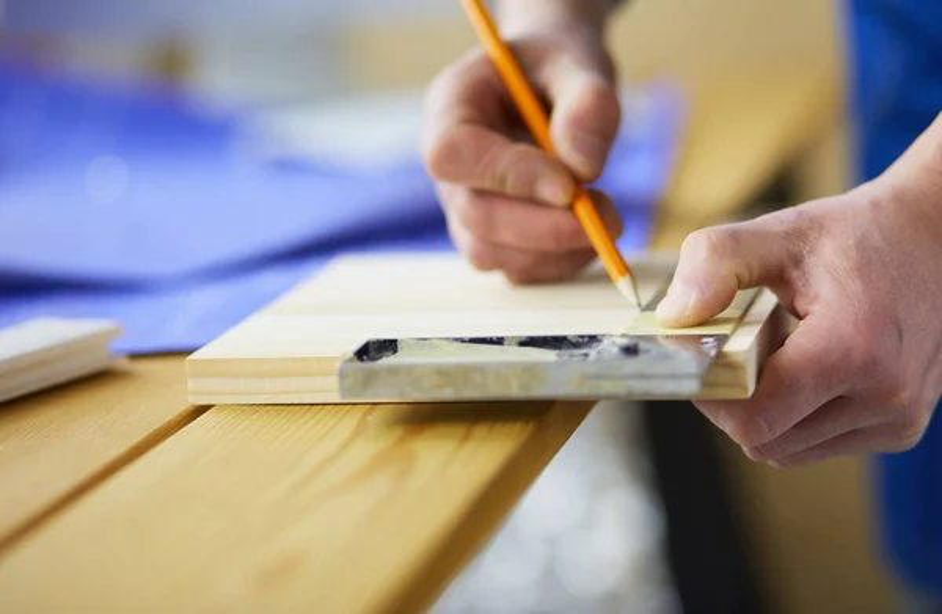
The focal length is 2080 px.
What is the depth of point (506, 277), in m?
0.906
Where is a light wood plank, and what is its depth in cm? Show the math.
Location: (432, 307)
Edges: (187, 363), (771, 307)
Span in pixels = √((771 - 187)² + (363 - 307)²) = 587 px
Physical span ≈ 23.0 cm
Distance from the camera = focal length × physical span / span in pixels = 2080 × 23.0 / 587 = 81.5 cm
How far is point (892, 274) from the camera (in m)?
0.773
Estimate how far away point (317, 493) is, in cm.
65.2
